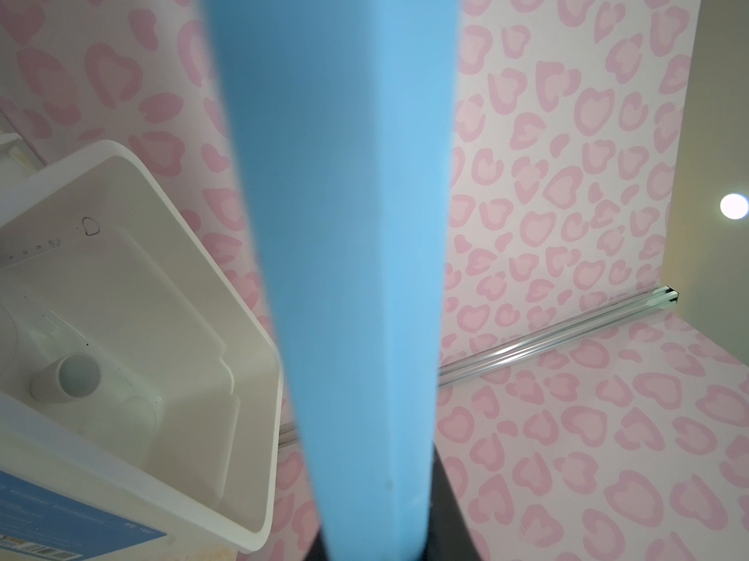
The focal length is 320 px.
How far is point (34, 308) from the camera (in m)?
0.333
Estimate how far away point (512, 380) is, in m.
0.679
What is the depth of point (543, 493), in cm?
51.1
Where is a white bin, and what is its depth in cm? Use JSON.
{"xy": [160, 449], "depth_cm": 40.3}
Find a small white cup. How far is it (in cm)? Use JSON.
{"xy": [68, 378], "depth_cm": 31.7}
